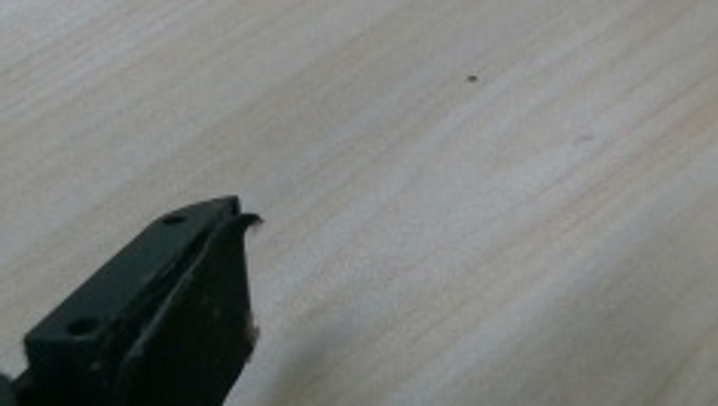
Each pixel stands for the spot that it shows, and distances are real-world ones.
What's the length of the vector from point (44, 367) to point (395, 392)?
About 6.4 centimetres

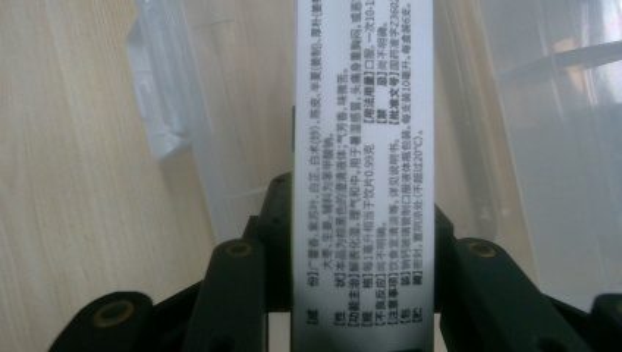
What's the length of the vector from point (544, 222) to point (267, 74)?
About 24.4 centimetres

